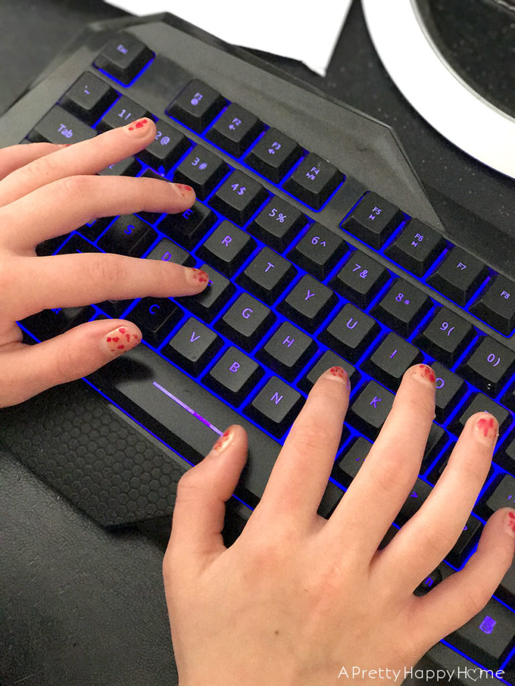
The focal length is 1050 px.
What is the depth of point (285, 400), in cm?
36.7
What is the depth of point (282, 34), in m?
0.44
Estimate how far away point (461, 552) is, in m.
0.35
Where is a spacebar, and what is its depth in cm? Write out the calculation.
Location: (182, 412)
Endpoints: (110, 363), (269, 471)
Span in the image = sqrt((269 - 110)^2 + (471 - 363)^2) = 192 px
True span: about 6.9 cm
Depth = focal length * true span / span in the image = 1050 * 6.9 / 192 = 37.7 cm
